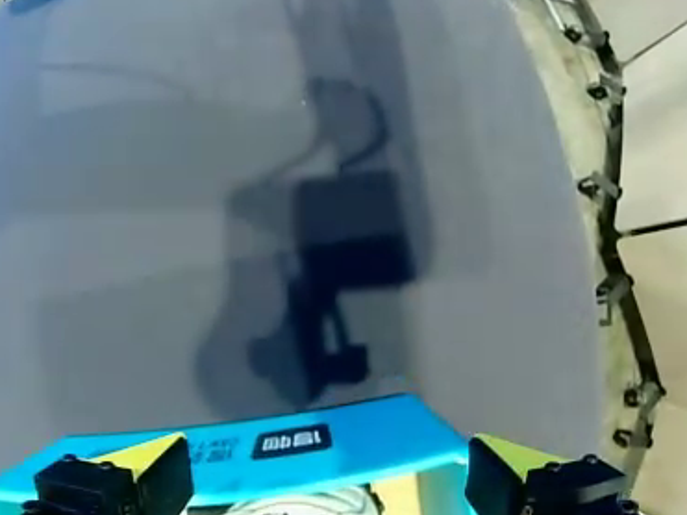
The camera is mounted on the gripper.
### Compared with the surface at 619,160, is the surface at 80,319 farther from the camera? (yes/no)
no

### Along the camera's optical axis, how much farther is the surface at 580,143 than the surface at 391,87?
0.890m

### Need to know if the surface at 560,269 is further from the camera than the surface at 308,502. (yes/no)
yes

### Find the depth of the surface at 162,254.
0.332m

